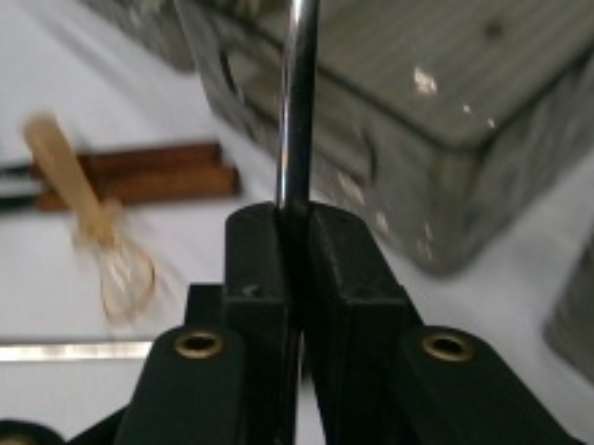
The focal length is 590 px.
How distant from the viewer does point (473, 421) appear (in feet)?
0.193

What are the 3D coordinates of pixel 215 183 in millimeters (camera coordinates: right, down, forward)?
(-36, -17, 254)

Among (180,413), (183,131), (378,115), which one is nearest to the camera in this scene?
(180,413)

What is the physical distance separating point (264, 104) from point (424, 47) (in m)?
0.107

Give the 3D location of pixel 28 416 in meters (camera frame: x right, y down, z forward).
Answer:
(-0.102, 0.074, 0.215)

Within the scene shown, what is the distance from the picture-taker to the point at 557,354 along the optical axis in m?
0.207

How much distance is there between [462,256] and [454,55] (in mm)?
122

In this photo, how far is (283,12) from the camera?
0.965ft

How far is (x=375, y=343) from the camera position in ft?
0.244

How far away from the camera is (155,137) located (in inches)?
11.50

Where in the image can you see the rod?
(299, 44)

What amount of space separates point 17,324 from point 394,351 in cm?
21.2

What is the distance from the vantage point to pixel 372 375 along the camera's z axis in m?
0.075

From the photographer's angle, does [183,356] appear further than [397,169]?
No

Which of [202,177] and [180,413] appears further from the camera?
[202,177]

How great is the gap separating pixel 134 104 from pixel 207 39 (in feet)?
0.287

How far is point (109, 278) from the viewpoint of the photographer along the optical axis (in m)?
0.247

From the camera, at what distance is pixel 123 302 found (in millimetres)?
239
